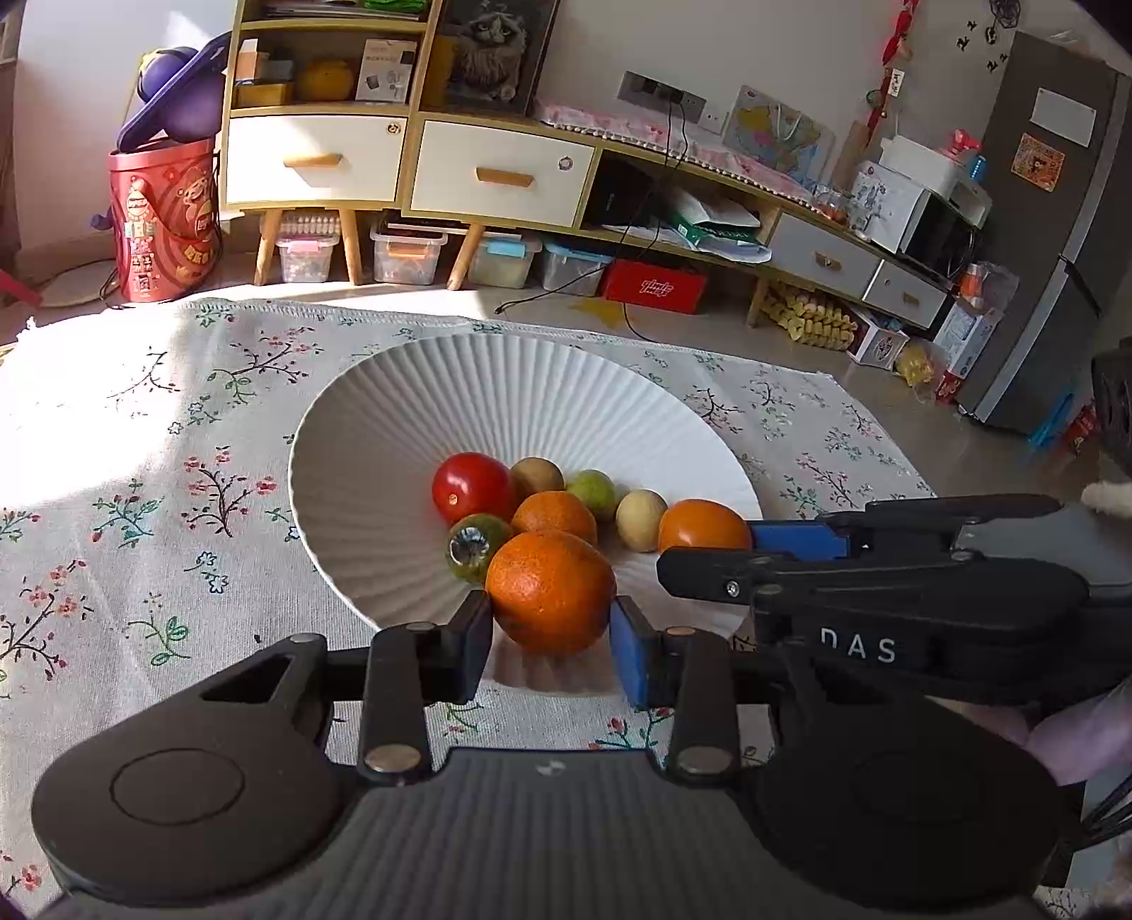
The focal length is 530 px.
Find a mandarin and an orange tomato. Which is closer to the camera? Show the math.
Mandarin: pixel (554, 515), depth ≈ 20.8 cm
Orange tomato: pixel (705, 526), depth ≈ 18.7 cm
Comparison: 18.7 < 20.8
Closer to the camera: orange tomato
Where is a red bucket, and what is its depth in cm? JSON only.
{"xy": [165, 220], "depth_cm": 76.0}
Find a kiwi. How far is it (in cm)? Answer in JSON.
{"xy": [536, 476], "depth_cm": 23.9}
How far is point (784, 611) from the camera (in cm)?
11.7
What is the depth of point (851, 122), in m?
1.209
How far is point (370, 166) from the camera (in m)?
0.853
